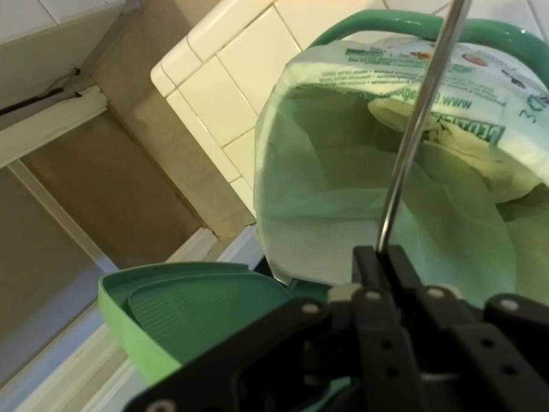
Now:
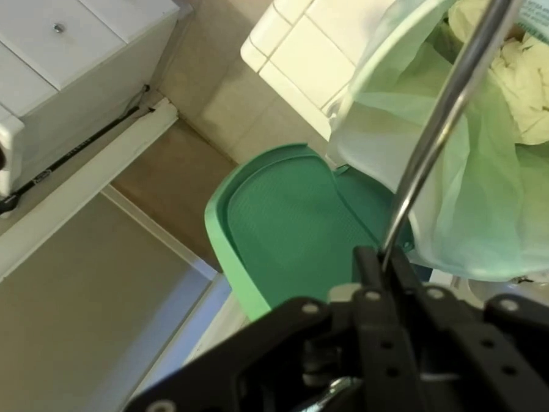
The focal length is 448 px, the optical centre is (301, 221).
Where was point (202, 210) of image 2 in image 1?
[115, 206]
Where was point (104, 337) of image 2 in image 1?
out of view
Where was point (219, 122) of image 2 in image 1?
[150, 122]
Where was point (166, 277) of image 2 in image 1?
[63, 269]
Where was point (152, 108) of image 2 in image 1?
[79, 93]
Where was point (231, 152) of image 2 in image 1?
[156, 154]
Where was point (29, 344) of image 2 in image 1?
out of view
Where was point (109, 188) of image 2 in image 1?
[18, 163]
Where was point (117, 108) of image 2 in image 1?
[38, 85]
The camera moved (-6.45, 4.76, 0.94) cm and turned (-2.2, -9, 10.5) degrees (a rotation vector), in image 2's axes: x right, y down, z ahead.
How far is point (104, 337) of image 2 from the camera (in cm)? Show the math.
Same point in image 1: out of view, so can't triangulate
Depth by eye ≈ 287.7 cm
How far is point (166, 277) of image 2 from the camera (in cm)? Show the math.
Same point in image 1: (63, 269)
Lens distortion: small
Corrected for the turn = (63, 269) rotated by (2.2, 9, -10.5) degrees = (157, 283)
Disparity in x = 157 - 166 = -9 px, too small to triangulate
Depth by eye ≈ 330.0 cm
